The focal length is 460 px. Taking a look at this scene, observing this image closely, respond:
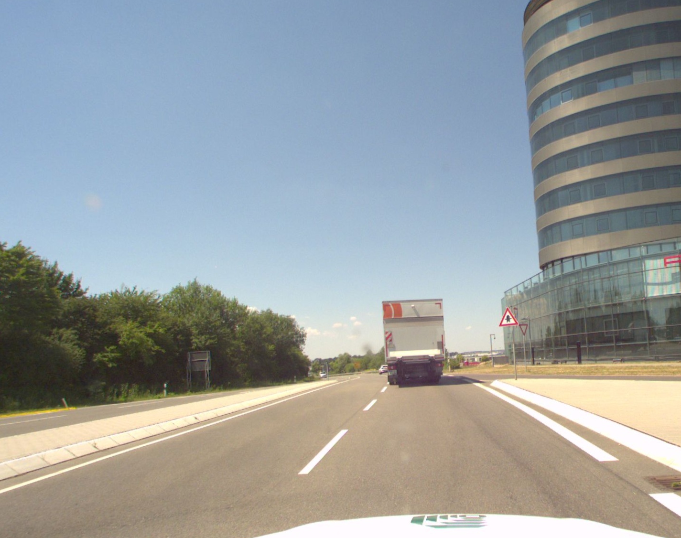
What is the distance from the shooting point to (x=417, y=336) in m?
18.6

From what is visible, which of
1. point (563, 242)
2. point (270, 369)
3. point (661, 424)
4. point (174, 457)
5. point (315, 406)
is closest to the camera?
point (661, 424)

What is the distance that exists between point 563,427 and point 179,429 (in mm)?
8255

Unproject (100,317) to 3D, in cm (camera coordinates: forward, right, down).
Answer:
(4216, -1850, 413)

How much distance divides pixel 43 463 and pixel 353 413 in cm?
614

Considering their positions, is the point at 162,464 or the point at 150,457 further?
the point at 150,457

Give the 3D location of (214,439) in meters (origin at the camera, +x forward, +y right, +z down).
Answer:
(9.18, -2.31, 3.21)

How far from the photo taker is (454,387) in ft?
56.3

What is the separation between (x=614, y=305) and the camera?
110 feet

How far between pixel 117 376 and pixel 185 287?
1737 cm

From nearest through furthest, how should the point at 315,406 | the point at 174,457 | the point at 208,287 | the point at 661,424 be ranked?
the point at 661,424, the point at 174,457, the point at 315,406, the point at 208,287

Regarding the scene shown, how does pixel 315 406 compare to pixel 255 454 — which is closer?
pixel 255 454

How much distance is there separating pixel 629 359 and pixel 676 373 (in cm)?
1620

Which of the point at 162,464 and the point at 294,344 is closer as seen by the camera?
the point at 162,464

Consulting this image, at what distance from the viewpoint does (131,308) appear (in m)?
46.0

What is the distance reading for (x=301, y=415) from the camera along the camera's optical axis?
474 inches

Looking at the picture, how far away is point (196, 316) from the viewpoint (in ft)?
179

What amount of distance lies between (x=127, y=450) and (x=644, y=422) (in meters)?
8.70

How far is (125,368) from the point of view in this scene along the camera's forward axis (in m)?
41.8

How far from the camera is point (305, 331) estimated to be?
81.1 metres

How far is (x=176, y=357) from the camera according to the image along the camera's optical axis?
49.4m

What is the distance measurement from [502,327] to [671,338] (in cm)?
2226

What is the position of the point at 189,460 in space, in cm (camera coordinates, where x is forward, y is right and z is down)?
(720, -218, 282)
